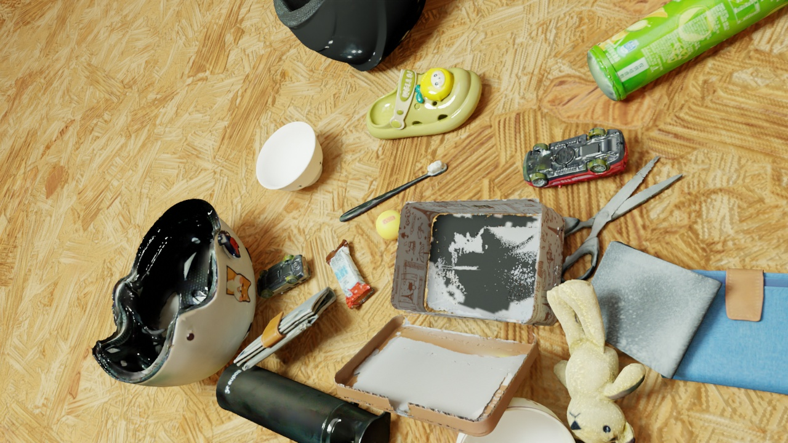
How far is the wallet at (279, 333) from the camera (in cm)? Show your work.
Edge pixels: (234, 363), (334, 292)
Actual size: about 16.3 cm
Apparent size = sqrt((334 - 234)^2 + (363 - 292)^2) = 123 px
Focal length: about 560 px
Distance = focal length * actual size / apparent size = 560 * 16.3 / 123 = 74.2 cm
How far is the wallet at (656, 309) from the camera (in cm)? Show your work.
Edge pixels: (592, 277), (696, 331)
Actual size: about 11.2 cm
Apparent size = sqrt((696 - 592)^2 + (331 - 277)^2) = 117 px
Distance = focal length * actual size / apparent size = 560 * 11.2 / 117 = 53.6 cm
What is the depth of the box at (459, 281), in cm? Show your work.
Edge pixels: (512, 198), (422, 421)
Actual size: about 25.6 cm
Apparent size = sqrt((512 - 422)^2 + (421 - 198)^2) = 240 px
Distance = focal length * actual size / apparent size = 560 * 25.6 / 240 = 59.7 cm
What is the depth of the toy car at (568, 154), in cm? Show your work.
Edge pixels: (522, 169), (625, 147)
Actual size: about 12.1 cm
Apparent size = sqrt((625 - 522)^2 + (169 - 147)^2) = 105 px
Distance = focal length * actual size / apparent size = 560 * 12.1 / 105 = 64.5 cm
